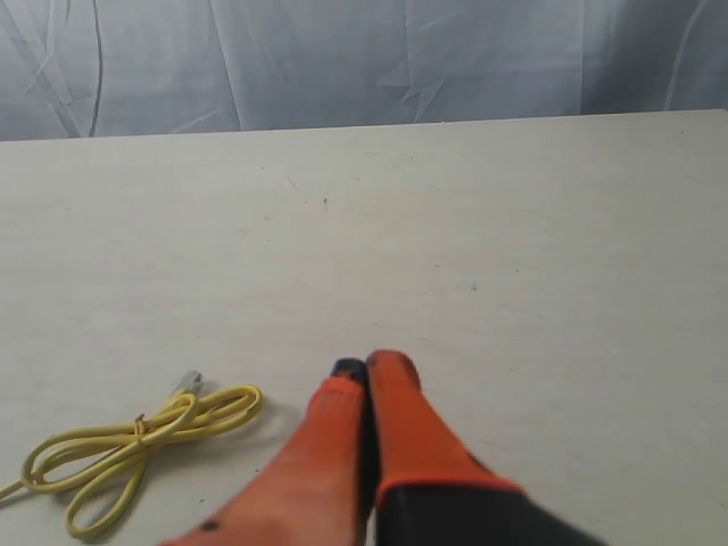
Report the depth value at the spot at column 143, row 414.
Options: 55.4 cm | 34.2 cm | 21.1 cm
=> 34.2 cm
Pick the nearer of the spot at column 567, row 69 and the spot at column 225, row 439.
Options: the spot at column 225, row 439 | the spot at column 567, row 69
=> the spot at column 225, row 439
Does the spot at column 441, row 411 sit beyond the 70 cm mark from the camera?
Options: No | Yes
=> No
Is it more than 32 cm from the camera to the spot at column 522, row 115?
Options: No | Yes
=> Yes
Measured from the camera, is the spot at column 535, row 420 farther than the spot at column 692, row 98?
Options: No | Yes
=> No
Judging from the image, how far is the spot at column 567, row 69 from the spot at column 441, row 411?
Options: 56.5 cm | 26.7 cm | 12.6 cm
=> 56.5 cm
